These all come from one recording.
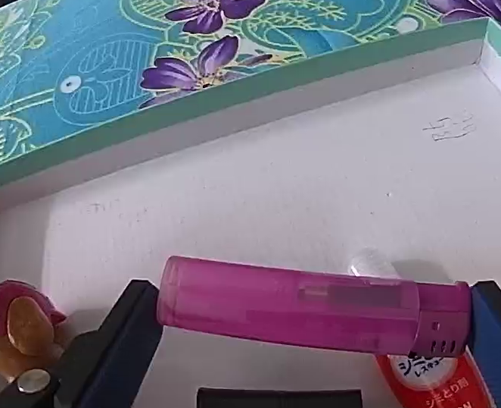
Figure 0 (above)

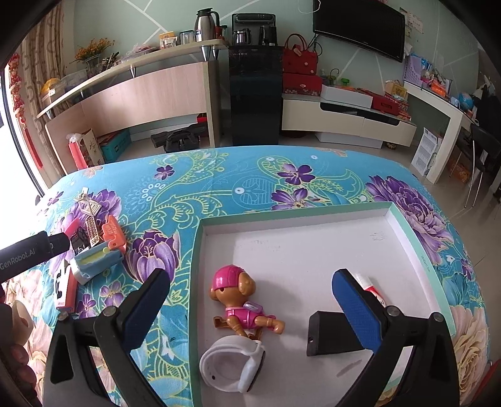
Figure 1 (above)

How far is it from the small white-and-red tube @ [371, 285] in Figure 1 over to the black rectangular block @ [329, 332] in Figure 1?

7.9 centimeters.

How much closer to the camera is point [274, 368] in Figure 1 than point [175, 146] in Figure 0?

9.1 centimeters.

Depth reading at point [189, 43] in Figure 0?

27.7 centimeters.

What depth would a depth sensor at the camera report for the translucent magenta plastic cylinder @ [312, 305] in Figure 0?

11.0 centimeters.

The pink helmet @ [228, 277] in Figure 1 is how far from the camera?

16.6 centimeters.

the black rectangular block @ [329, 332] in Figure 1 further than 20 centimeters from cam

No.

